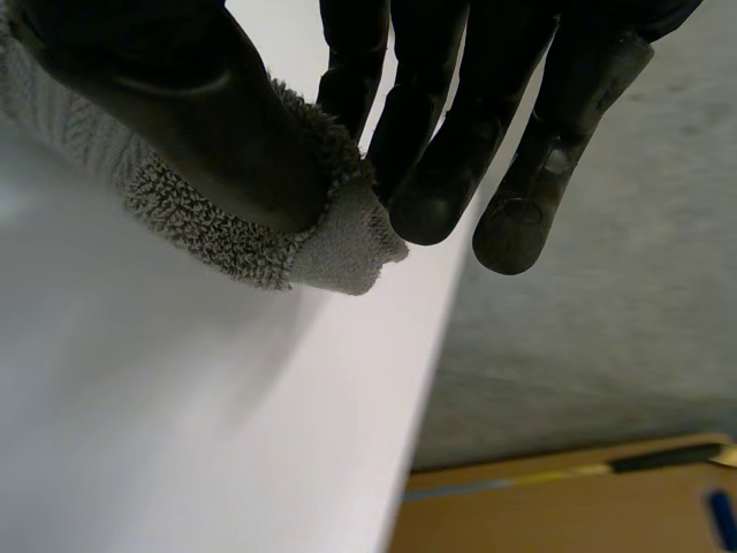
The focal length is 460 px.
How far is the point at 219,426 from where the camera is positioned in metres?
0.21

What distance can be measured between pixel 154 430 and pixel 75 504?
0.04 meters

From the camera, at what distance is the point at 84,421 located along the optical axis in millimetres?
166

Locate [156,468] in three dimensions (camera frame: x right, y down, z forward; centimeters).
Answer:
(-8.5, 8.0, 18.4)

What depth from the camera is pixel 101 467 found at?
168 millimetres

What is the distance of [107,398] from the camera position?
0.17 m

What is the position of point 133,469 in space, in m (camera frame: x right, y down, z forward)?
(-0.091, 0.078, 0.177)

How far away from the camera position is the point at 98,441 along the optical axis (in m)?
0.17

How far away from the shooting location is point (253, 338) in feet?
0.76

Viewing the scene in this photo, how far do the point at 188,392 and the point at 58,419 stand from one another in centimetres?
5.1

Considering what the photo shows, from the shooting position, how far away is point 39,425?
0.507 ft

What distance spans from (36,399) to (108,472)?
3.9 cm

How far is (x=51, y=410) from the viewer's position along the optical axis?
0.16 m

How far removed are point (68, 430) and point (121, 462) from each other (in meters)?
0.03

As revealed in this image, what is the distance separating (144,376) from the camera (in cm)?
18.5

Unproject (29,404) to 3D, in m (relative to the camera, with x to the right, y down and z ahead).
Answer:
(-0.114, 0.045, 0.153)
